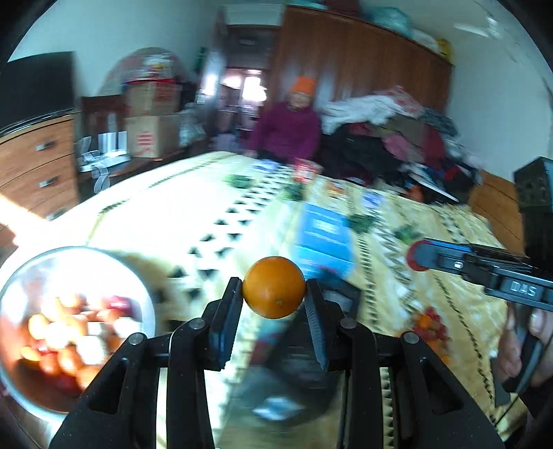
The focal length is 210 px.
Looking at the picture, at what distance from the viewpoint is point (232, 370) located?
22.2 centimetres

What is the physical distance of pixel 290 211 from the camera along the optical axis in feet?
2.34

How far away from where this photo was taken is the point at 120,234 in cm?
39.2

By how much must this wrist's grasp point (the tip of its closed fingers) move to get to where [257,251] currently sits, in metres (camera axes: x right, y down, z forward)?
(-0.041, 0.013, 0.343)

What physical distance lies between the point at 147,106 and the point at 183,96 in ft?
1.80

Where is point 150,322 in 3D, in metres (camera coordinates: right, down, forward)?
(-0.150, 0.110, 0.203)

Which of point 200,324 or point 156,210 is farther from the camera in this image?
point 156,210

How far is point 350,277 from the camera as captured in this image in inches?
18.20

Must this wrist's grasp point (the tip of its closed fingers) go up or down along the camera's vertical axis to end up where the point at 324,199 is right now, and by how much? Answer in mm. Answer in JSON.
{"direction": "up", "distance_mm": 168}

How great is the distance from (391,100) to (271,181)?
125.0 cm

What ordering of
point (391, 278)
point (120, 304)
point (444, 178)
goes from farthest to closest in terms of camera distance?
point (444, 178), point (391, 278), point (120, 304)

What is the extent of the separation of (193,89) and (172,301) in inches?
82.75

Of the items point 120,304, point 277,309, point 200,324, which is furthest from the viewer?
point 120,304

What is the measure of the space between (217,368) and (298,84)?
167.8 cm

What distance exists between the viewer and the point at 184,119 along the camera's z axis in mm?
1575

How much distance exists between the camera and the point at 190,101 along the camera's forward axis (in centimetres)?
170.1

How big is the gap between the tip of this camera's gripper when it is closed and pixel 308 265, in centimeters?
16.2

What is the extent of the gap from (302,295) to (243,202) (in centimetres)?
58.5

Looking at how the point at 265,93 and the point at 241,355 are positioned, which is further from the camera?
the point at 265,93

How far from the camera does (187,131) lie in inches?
64.95

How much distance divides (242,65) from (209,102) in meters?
2.23

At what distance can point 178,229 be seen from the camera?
469mm

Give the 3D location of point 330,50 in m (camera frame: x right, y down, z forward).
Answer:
(0.516, -1.700, 1.430)

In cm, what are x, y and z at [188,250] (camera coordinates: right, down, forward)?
(-18.3, 4.3, 41.7)

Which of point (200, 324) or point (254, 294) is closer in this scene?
point (200, 324)

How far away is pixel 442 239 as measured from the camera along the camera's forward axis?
2.706ft

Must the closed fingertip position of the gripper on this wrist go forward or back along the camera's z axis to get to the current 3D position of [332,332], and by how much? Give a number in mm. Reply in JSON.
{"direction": "back", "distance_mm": 56}
